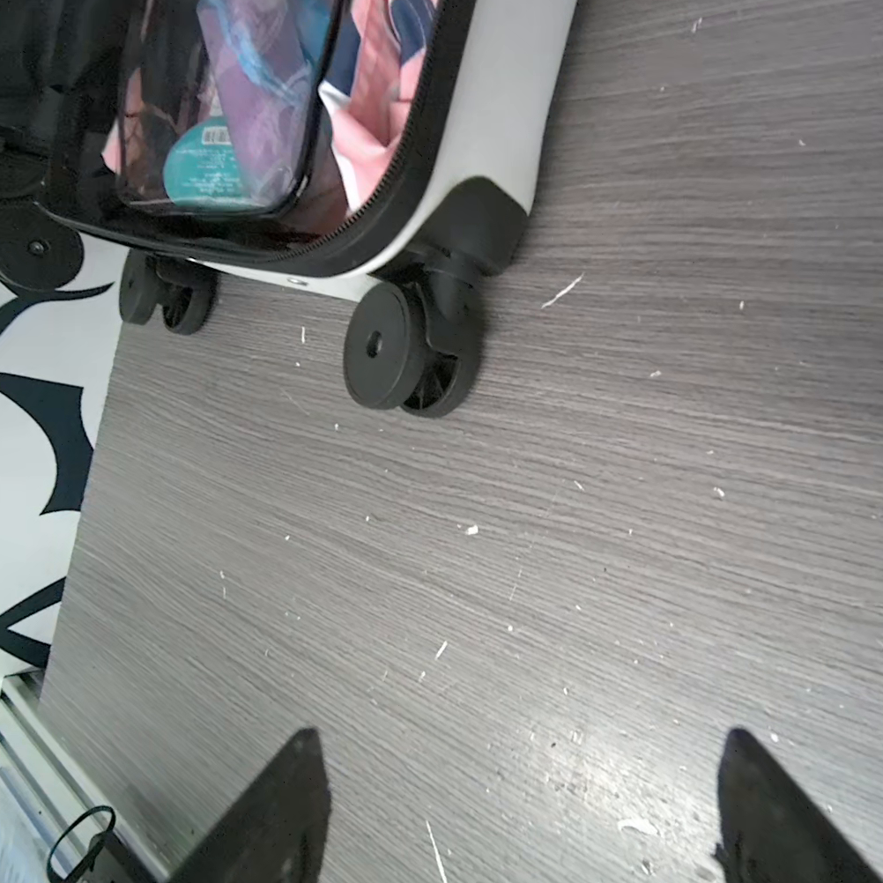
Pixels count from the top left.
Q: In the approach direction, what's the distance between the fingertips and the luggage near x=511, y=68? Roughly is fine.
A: 22 centimetres.
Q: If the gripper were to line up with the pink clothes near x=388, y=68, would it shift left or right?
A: Left.
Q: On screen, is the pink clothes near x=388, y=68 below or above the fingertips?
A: Above.
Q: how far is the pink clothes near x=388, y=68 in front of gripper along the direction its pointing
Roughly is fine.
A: 19 centimetres.
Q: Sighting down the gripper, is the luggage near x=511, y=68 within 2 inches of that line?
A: No.
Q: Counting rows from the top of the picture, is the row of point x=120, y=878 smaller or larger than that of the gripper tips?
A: Larger.
